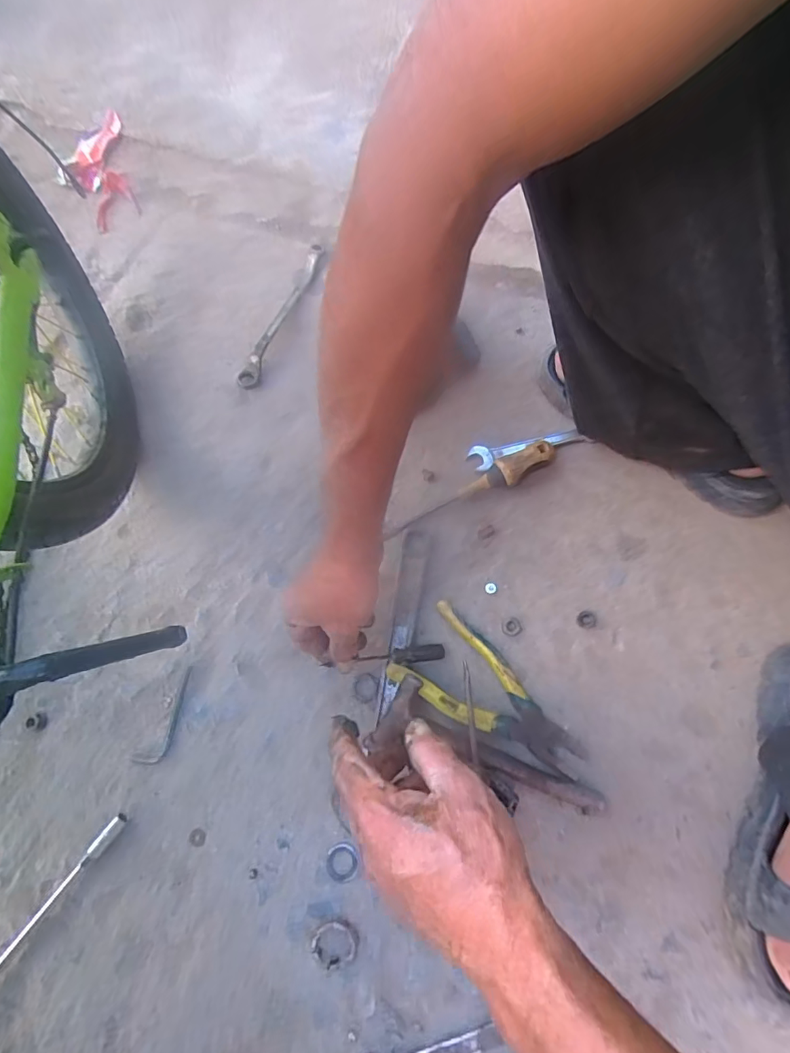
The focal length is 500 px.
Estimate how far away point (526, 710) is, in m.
0.46
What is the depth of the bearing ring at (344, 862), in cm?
44.9
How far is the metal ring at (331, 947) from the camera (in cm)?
42.4
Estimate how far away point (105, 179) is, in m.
0.71
